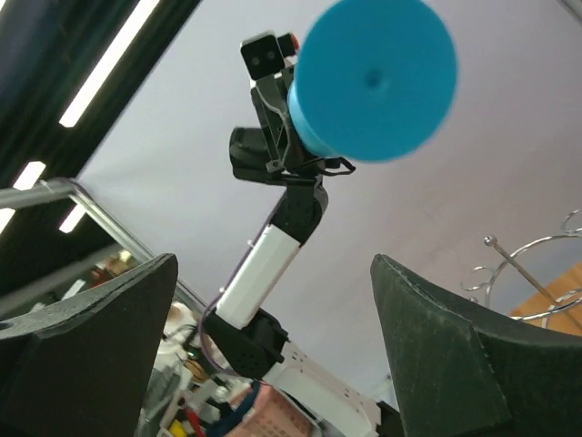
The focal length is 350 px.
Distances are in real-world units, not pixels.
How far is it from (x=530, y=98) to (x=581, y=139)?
13.3cm

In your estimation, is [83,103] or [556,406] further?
[83,103]

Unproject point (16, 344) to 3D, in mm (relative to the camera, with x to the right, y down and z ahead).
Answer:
(-48, 23, 62)

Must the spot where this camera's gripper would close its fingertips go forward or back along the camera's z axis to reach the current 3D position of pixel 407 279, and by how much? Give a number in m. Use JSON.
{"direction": "back", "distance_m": 0.038}

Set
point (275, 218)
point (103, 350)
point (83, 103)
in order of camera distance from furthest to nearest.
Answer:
point (83, 103) > point (275, 218) > point (103, 350)

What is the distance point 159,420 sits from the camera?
1.848 feet

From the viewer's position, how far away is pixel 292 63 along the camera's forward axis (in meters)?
0.408

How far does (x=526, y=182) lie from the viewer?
744 mm

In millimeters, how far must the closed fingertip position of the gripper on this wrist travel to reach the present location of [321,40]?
98

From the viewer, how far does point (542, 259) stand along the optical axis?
0.772 meters

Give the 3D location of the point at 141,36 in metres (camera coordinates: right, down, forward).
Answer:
(-1.059, -1.290, 2.525)

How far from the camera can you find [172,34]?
109.94 inches

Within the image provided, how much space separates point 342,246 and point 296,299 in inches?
7.16

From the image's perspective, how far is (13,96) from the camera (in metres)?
2.007

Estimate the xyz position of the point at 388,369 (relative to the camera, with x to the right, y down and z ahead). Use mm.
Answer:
(255, 388, 892)

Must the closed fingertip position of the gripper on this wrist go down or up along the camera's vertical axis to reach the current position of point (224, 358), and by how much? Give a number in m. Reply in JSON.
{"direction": "down", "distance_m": 0.205}

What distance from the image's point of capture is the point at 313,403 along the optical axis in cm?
55.1

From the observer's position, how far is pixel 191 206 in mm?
876

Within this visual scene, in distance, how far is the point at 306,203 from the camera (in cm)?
46.0

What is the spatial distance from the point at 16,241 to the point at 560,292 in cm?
383.1

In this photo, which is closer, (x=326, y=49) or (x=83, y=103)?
(x=326, y=49)

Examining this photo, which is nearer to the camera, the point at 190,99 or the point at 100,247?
the point at 190,99

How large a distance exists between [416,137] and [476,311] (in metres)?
0.097

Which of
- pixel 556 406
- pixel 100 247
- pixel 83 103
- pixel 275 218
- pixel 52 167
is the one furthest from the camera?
pixel 100 247

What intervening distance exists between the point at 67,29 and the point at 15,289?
2590 mm

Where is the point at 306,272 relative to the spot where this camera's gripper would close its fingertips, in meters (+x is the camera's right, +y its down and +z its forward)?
(0.049, 0.119, 0.720)

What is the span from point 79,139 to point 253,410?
8.910 ft
